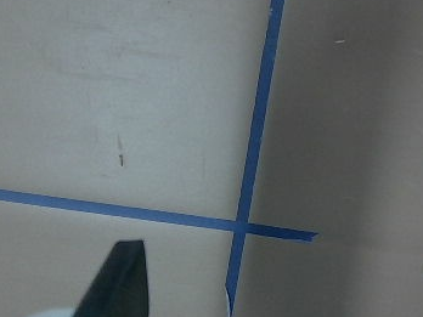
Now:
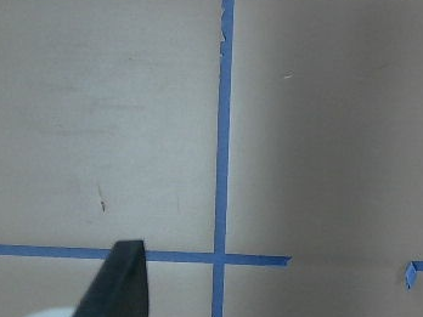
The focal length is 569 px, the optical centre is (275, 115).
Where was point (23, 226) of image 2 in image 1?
[31, 173]
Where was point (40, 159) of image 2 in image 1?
[57, 102]
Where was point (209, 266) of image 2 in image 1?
[229, 234]
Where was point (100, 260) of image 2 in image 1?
[112, 217]
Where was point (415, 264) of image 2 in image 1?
out of view
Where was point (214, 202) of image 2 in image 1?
[243, 167]
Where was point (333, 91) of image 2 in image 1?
[388, 62]
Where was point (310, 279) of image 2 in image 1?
[334, 258]
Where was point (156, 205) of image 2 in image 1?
[179, 165]
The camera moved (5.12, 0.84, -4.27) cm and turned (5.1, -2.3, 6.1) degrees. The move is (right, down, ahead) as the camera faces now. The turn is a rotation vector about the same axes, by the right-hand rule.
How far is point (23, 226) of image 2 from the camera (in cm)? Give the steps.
In image 1: (31, 173)
Lens distortion: small
Without the rotation = (31, 173) rotated by (-5.1, 2.3, -6.1) degrees = (64, 248)
Shift in x = 64 − 23 = 41 px
Pixels from centre = 64 − 275 = -211 px
Depth = (focal length × move right − pixels from centre × move ahead) / shift = (569 × 5.12 − (-211) × (-4.27)) / 41 = (2913.28 − 900.97) / 41 = 2012.31 / 41 = 49.1 cm
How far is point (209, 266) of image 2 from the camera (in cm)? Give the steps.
In image 1: (229, 234)
Lens distortion: small
Without the rotation = (229, 234) rotated by (-5.1, 2.3, -6.1) degrees = (267, 291)
Shift in x = 267 − 209 = 58 px
Pixels from centre = 267 − 275 = -8 px
Depth = (focal length × move right − pixels from centre × move ahead) / shift = (569 × 5.12 − (-8) × (-4.27)) / 58 = (2913.28 − 34.16) / 58 = 2879.12 / 58 = 49.6 cm
